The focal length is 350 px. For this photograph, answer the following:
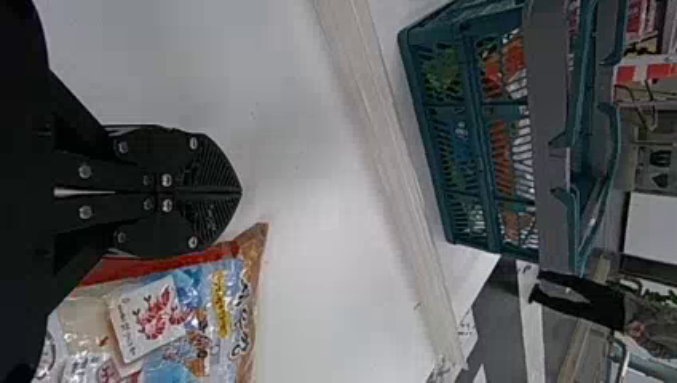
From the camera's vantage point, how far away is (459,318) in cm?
56.9

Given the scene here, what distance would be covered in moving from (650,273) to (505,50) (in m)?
10.277

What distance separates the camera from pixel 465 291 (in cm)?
56.8

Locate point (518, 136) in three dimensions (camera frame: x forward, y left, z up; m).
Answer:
(0.364, -0.184, 0.057)

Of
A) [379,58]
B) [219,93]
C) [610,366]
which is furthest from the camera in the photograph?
[610,366]

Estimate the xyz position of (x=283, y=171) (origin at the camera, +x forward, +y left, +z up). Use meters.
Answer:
(0.284, 0.049, 0.015)

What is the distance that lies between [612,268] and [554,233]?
31.263 feet

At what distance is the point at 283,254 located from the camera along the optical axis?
29.4cm

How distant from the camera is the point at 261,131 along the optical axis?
264 millimetres

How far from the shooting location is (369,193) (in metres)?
0.363

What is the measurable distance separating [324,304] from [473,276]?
1.133 ft

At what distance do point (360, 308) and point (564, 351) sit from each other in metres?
6.766

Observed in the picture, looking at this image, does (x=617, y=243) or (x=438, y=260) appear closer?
(x=438, y=260)

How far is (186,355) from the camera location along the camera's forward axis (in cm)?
21.2

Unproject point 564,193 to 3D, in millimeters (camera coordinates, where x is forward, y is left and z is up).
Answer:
(342, -219, -4)

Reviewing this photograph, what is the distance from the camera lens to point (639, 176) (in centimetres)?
757.5

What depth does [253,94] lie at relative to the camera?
10.09 inches

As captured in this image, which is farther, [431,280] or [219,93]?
[431,280]

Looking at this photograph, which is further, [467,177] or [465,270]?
[465,270]

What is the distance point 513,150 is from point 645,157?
31.227ft

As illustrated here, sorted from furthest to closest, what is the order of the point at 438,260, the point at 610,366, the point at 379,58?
the point at 610,366
the point at 438,260
the point at 379,58

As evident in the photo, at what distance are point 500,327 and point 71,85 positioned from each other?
138.38 inches

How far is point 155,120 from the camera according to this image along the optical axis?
0.213 meters
